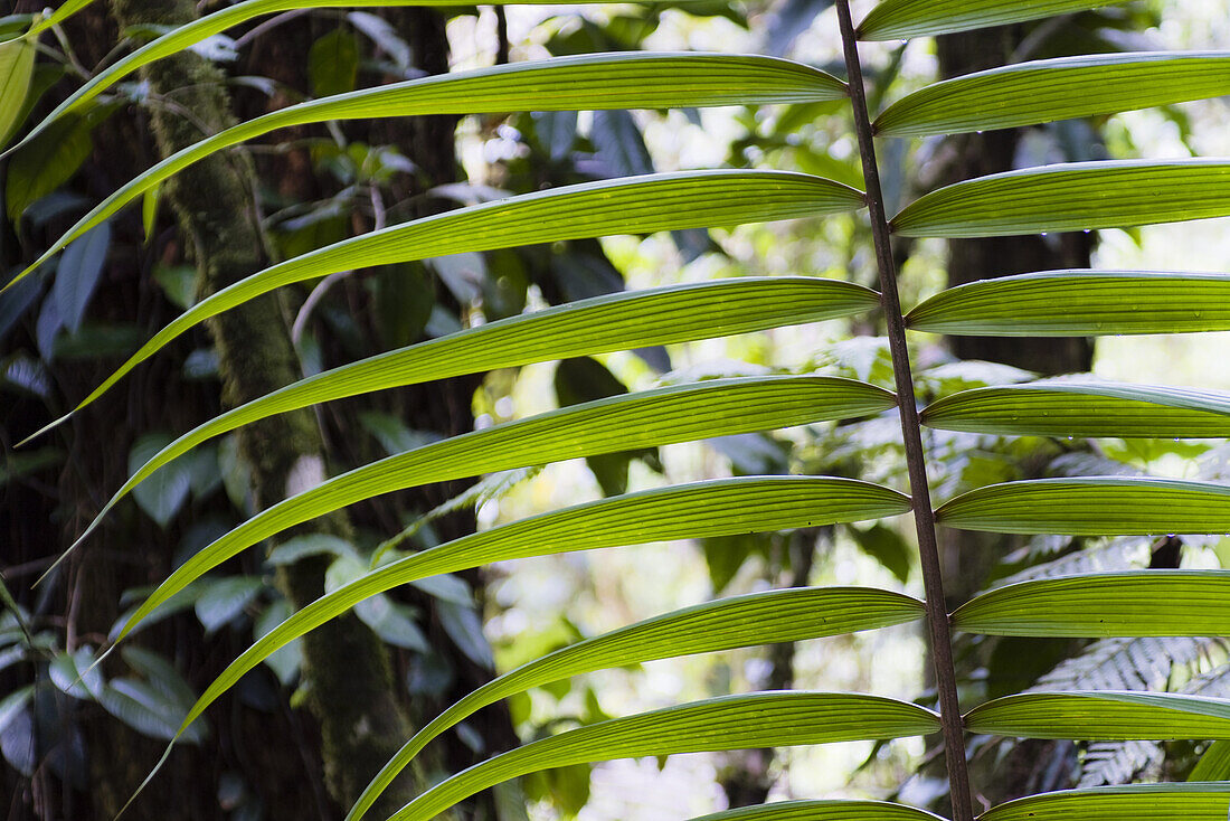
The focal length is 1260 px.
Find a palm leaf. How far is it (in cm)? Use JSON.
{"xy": [539, 227], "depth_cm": 71.0}
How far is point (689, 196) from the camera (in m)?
0.715
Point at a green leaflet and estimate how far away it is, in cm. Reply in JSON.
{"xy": [516, 93], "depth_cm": 68.1}
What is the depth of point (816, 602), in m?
0.763
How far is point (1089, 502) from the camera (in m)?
0.737
